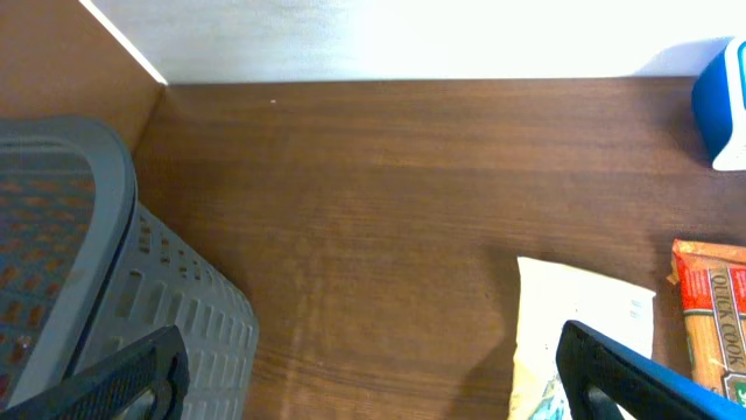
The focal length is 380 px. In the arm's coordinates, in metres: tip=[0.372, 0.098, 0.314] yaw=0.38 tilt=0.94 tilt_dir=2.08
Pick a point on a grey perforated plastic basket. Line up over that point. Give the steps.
Grey perforated plastic basket: at (131, 281)
Spot straight below the gripper: (427, 389)
Error right in the picture ≈ -0.157 m
Error up in the picture ≈ 0.047 m
Picture right, in the arm's axes = (cos(yaw), sin(yaw)) = (cos(0.38), sin(0.38)) = (0.929, 0.371)
Picture up, in the arm's axes = (-sin(yaw), cos(yaw)) = (-0.371, 0.929)
Move = error right × picture right + error up × picture up = -0.157 × (0.929, 0.371) + 0.047 × (-0.371, 0.929) = (-0.163, -0.015) m
New position = tip + move = (0.372, 0.098) + (-0.163, -0.015) = (0.209, 0.083) m
Length of the move = √((-0.163)² + (-0.015)²) = 0.164 m
Lined up already (within 0.02 m)? 0.164 ≥ 0.02, so no
